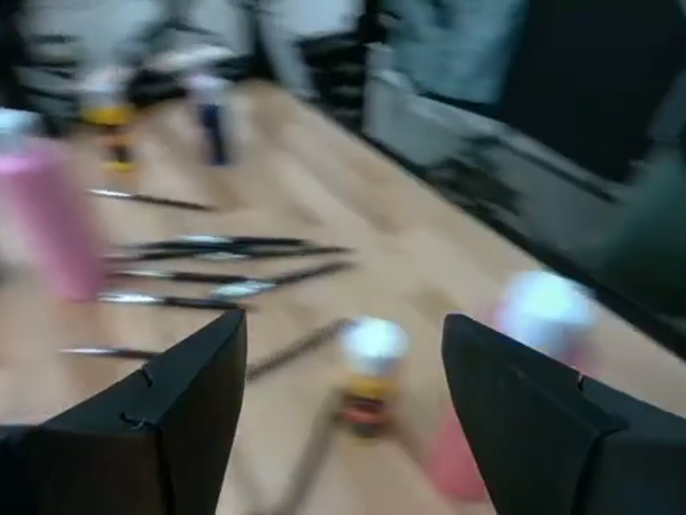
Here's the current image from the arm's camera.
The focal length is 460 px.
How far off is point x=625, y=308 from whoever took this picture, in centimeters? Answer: The depth is 41.5 centimeters.
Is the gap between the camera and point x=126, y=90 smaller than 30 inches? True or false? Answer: true
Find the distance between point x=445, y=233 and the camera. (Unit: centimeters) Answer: Depth: 48.1 centimeters.
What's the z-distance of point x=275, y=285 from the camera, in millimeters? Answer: 415 millimeters.
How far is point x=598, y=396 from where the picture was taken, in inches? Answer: 2.7 inches or so.
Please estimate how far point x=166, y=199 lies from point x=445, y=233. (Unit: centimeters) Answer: Around 30.4 centimeters.
